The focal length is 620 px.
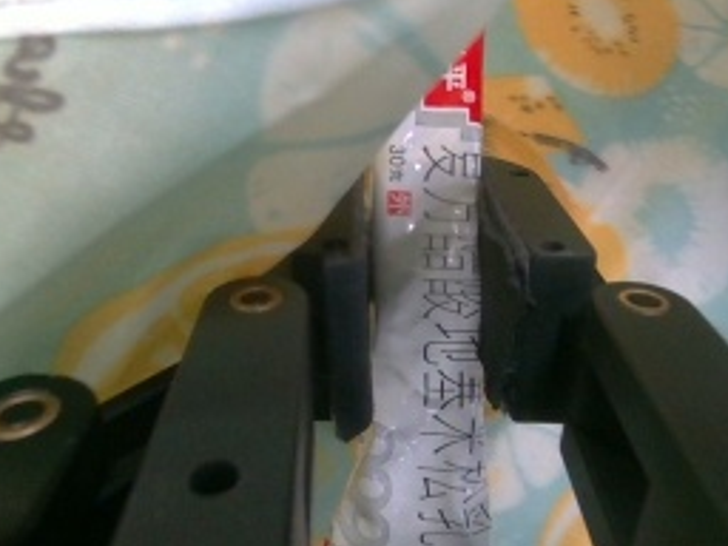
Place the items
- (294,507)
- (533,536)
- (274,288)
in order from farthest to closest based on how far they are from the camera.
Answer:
(533,536), (274,288), (294,507)

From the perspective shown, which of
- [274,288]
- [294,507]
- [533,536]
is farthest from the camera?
[533,536]

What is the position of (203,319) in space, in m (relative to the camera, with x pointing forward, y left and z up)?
(0.072, 0.019, -0.005)

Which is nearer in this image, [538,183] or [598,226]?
[538,183]

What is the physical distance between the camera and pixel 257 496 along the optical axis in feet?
0.17

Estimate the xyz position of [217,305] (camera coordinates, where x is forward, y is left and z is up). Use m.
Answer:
(0.075, 0.018, -0.004)

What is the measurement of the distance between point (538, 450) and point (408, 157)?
8.2cm

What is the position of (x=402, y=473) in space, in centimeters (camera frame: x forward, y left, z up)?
(8.6, -0.5, -2.8)

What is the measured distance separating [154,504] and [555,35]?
0.16 m

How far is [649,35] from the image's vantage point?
0.556 ft

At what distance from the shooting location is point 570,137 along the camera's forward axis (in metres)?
0.16

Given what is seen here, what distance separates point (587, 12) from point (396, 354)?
0.425 feet

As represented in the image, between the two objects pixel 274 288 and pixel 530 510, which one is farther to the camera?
pixel 530 510

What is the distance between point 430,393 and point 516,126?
0.09m

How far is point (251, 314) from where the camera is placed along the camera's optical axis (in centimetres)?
7.4

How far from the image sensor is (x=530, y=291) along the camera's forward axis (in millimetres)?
77

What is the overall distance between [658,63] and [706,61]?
0.01 m

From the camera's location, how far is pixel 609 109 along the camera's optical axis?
16.2 centimetres

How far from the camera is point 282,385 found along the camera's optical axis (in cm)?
6.3

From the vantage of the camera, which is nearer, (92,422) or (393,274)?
(92,422)

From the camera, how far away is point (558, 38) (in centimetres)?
16.6

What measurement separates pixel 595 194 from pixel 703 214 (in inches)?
1.15

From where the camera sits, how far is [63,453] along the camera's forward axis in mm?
57
